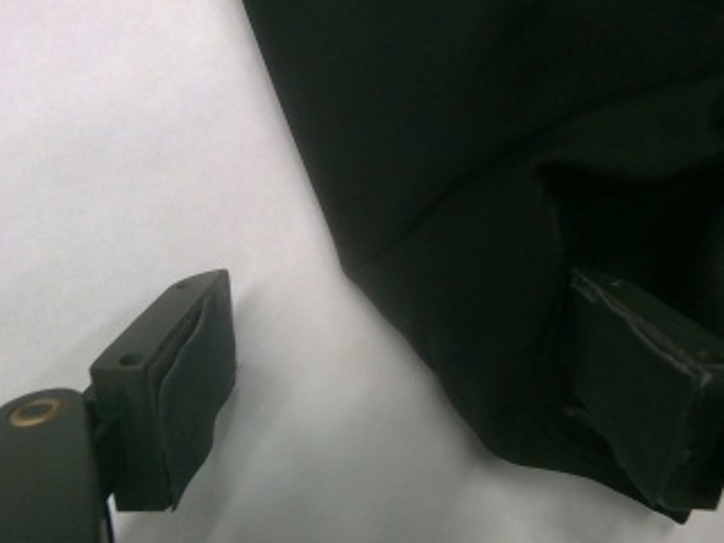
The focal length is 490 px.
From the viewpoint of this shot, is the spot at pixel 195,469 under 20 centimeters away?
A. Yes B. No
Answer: A
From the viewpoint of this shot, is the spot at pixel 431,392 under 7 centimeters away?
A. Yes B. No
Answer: B
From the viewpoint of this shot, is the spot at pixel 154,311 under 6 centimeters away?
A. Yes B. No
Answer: B
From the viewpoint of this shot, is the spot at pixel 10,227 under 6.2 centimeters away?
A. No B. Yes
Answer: A
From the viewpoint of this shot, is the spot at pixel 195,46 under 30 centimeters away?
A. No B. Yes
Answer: B
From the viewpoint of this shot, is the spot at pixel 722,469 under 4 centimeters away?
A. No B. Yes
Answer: A
